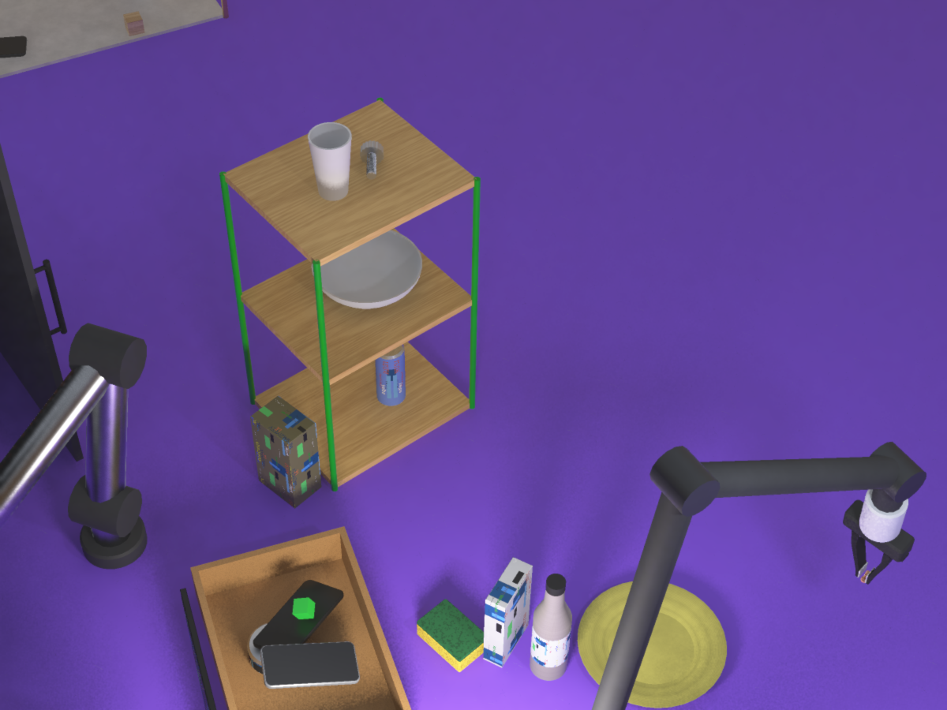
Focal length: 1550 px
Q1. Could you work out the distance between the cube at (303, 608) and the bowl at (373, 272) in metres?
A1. Roughly 0.60 metres.

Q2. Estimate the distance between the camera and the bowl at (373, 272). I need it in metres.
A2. Roughly 2.70 metres.

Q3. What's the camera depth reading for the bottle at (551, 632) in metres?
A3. Roughly 2.37 metres.

